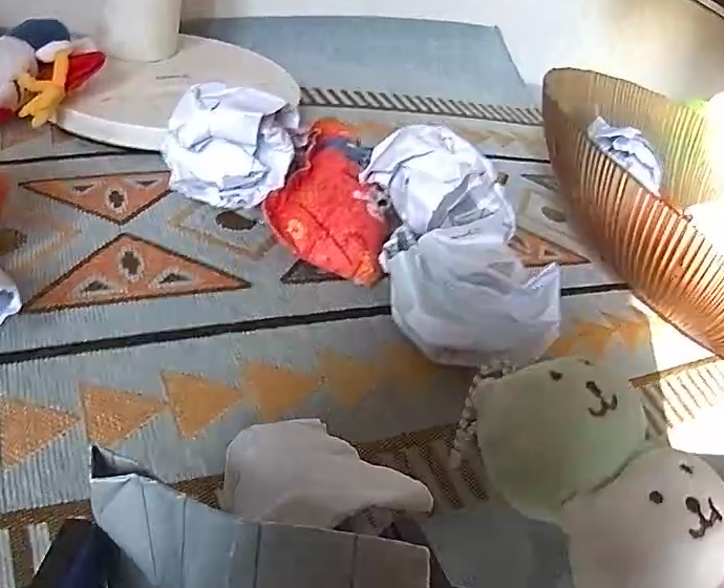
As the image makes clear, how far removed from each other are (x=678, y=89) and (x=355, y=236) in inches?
26.09

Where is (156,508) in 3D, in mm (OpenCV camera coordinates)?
(-31, 33, 91)

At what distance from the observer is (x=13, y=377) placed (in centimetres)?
17.8

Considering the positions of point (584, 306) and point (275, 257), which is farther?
point (584, 306)

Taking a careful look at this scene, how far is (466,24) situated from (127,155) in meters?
0.367

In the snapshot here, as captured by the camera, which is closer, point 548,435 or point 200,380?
point 548,435

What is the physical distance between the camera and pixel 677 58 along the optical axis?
683 mm

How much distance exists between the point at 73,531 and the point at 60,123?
0.841 feet

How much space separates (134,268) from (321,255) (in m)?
0.074

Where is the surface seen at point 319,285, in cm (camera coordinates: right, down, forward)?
(-1.7, -0.4, 25.7)

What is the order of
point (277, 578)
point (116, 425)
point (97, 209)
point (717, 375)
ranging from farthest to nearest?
point (717, 375), point (97, 209), point (116, 425), point (277, 578)

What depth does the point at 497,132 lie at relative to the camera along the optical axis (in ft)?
1.511

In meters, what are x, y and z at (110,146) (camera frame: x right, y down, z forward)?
(-0.122, -0.076, 0.299)

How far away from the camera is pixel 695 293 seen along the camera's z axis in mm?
263

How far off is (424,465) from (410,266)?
0.068 m

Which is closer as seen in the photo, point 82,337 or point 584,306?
point 82,337

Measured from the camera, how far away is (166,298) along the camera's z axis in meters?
0.226

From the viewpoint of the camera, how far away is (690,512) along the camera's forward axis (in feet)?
0.409

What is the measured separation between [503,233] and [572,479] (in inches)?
4.31

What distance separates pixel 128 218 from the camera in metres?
0.256

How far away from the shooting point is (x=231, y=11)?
17.48 inches

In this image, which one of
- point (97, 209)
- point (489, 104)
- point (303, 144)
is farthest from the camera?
point (489, 104)

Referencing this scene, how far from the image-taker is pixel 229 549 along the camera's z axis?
3.27 inches
